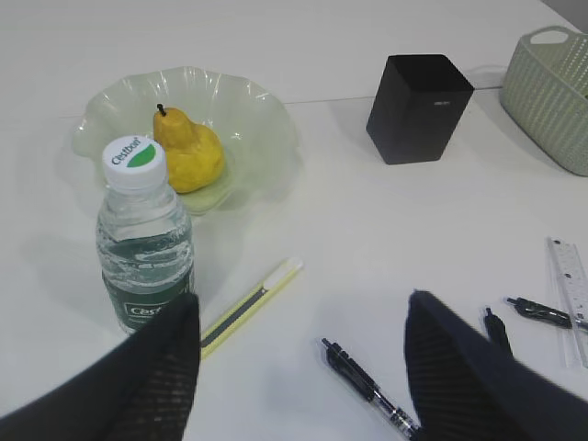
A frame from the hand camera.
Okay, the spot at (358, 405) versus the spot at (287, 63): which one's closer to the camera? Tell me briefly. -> Pretty sure it's the spot at (358, 405).
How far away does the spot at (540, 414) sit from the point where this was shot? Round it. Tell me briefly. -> It's roughly 7 centimetres from the lens.
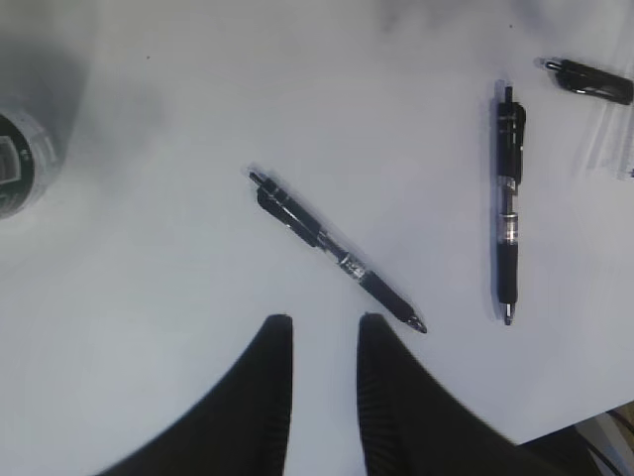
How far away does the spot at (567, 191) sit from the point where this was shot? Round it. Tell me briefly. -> It's roughly 30 centimetres from the lens.
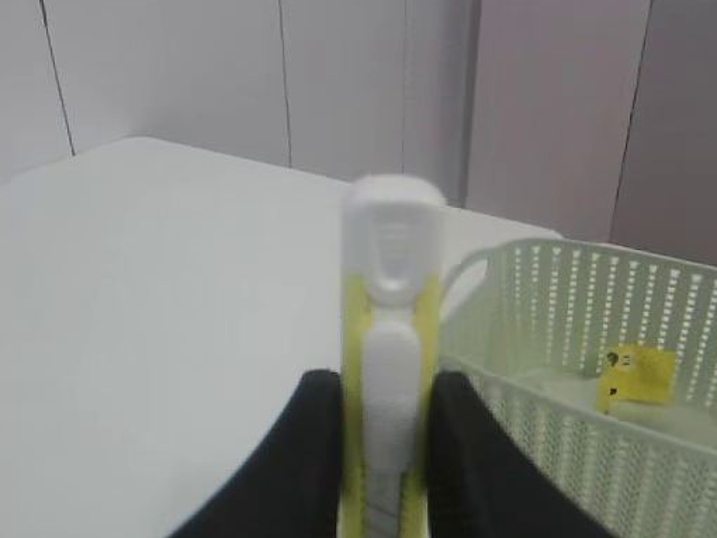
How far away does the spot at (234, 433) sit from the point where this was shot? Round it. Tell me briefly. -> It's roughly 41 centimetres from the lens.
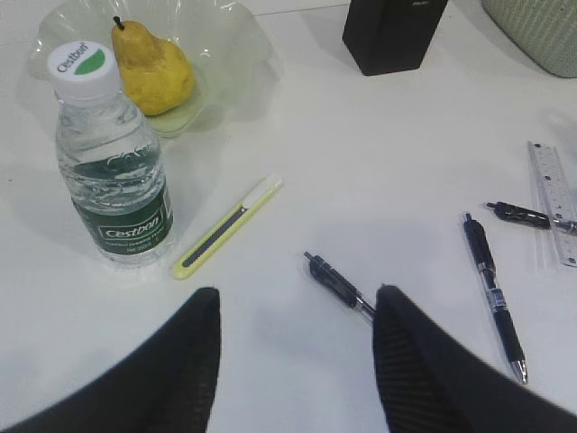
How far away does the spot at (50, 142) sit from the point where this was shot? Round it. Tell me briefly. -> It's roughly 41 centimetres from the lens.
